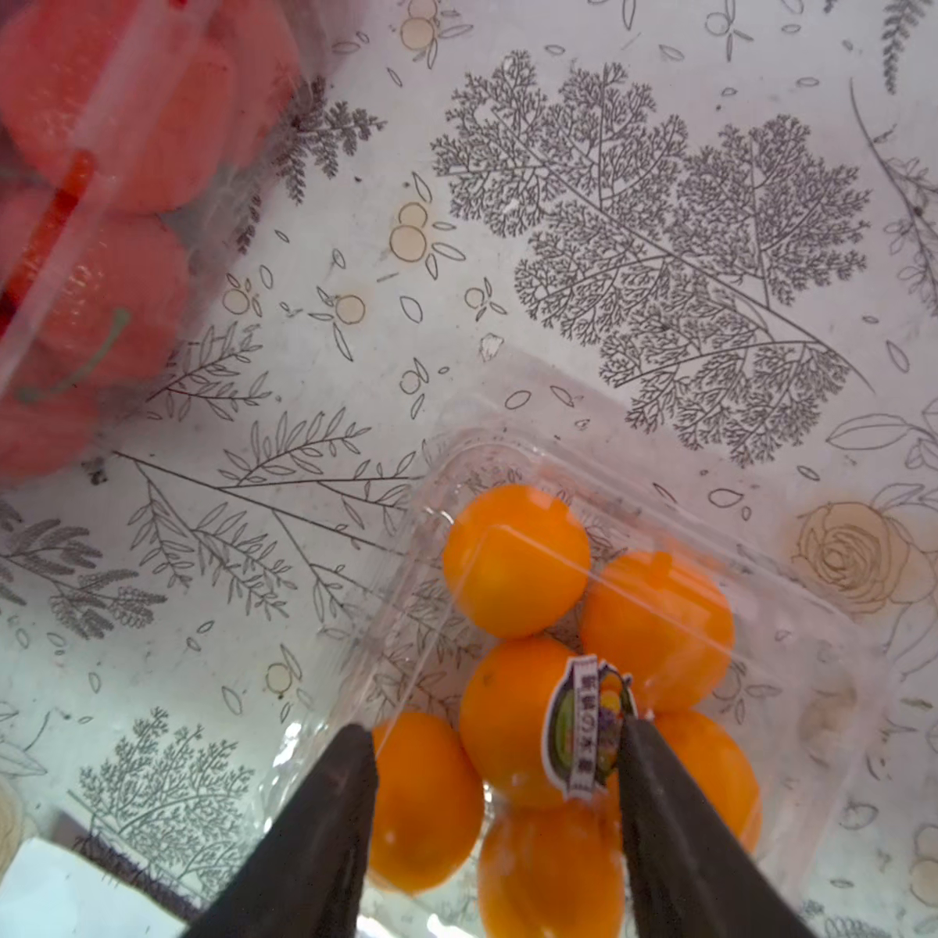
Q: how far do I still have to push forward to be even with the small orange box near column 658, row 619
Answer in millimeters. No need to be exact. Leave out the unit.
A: 24
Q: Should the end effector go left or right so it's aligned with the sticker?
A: right
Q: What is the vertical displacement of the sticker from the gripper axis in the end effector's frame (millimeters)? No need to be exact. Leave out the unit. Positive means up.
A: 4
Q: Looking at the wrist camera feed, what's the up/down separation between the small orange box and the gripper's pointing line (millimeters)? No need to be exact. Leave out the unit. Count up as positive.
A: 10
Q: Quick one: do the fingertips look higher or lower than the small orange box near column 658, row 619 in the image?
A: lower
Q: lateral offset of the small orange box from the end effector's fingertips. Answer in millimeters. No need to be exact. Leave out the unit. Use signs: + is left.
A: -35
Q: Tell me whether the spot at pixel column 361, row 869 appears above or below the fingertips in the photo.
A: below
